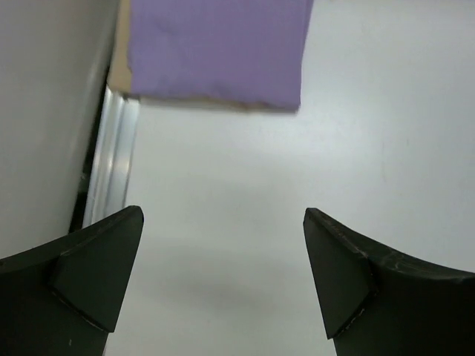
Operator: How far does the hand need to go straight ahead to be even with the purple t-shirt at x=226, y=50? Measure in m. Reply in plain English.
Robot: Along the gripper's pointing direction, the purple t-shirt at x=226, y=50 lies ahead of the fingertips by 0.284 m.
